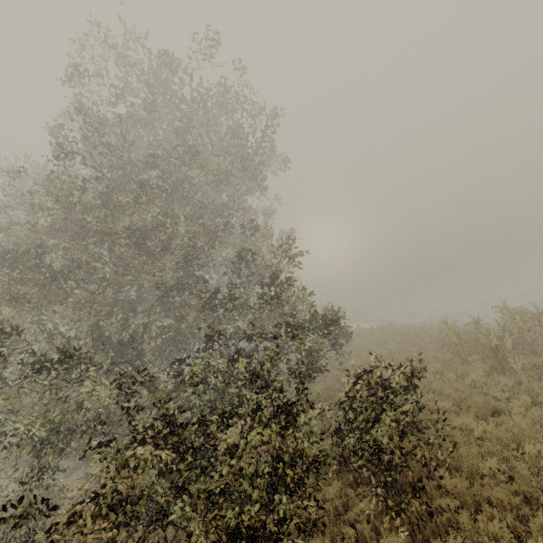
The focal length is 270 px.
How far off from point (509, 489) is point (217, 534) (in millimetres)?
6333

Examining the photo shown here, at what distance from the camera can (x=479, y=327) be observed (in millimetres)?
13984

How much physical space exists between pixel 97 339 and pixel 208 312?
3.28m

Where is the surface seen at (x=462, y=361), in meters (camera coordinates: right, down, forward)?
(9.01, 4.26, 12.79)

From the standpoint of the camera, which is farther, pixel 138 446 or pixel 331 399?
pixel 331 399

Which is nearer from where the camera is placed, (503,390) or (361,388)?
(361,388)

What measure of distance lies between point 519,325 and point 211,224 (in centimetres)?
1456

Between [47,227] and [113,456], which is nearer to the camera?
[113,456]

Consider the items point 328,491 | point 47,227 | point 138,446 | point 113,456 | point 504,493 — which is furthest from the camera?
point 47,227

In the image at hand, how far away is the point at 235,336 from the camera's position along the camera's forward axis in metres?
8.20

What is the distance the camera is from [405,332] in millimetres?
20734

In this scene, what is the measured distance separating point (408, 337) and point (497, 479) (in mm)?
13376

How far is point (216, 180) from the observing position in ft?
35.4

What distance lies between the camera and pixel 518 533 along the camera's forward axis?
522 cm

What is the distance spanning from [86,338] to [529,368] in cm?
1555

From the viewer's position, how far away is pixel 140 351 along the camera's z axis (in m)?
9.18

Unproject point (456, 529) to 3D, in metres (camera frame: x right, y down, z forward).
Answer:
(3.90, 5.42, 5.72)

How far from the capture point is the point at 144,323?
944 centimetres

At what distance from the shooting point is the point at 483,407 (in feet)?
28.1

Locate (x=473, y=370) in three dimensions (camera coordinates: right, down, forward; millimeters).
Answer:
(8356, 4081, 11211)

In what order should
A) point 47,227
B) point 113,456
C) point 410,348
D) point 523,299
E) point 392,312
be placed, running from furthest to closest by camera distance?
point 392,312 → point 523,299 → point 410,348 → point 47,227 → point 113,456
